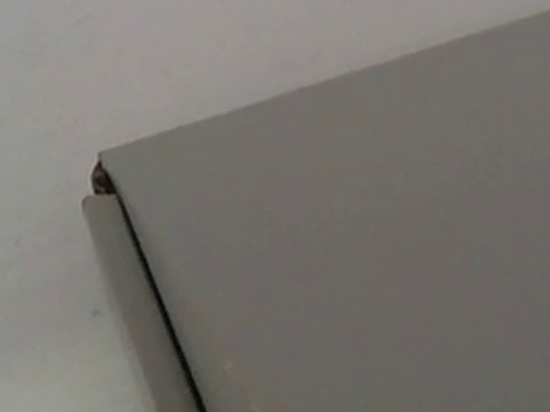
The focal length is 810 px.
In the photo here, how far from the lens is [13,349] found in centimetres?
17.1

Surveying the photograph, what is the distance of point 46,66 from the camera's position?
0.588 ft

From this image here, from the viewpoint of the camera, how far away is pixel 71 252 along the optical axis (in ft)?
0.575

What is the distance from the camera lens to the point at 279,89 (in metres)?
0.186

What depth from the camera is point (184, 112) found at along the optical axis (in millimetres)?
183

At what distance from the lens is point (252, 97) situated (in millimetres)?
186

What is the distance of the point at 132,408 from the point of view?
0.568ft

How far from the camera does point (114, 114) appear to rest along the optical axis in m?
0.180
